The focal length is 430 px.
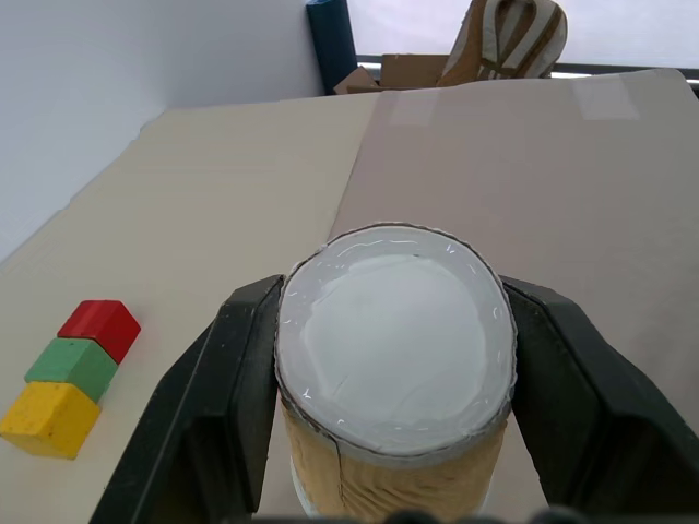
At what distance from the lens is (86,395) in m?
0.313

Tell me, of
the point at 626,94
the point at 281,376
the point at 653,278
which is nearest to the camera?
the point at 281,376

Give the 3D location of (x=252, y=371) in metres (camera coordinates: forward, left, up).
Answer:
(0.070, 0.016, -0.018)

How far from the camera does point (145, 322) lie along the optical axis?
1.286ft

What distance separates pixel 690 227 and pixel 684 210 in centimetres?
2.5

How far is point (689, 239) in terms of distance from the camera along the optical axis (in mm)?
365

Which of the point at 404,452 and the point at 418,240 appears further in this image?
the point at 418,240

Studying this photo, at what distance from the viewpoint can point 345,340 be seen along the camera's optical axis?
84mm

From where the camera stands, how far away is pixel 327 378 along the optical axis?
8.0 centimetres

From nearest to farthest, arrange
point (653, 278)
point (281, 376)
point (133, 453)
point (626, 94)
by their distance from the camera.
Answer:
point (133, 453)
point (281, 376)
point (653, 278)
point (626, 94)

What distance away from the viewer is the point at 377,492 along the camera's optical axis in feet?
0.259

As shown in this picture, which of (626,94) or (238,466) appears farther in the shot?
(626,94)

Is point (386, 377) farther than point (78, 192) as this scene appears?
No

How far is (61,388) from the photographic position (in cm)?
29.9

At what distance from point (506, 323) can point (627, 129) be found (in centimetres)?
53.9

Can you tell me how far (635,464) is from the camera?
0.065 metres

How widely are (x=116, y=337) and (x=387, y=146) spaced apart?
1.254 ft

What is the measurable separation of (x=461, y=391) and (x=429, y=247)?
34 mm

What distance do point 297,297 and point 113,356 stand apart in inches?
12.76

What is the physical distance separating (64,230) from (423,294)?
23.19 inches

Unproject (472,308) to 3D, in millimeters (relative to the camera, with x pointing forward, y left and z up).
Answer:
(86, -25, -9)

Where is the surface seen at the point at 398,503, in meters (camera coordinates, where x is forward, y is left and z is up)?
(0.080, -0.009, -0.045)

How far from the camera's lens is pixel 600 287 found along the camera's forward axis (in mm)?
343
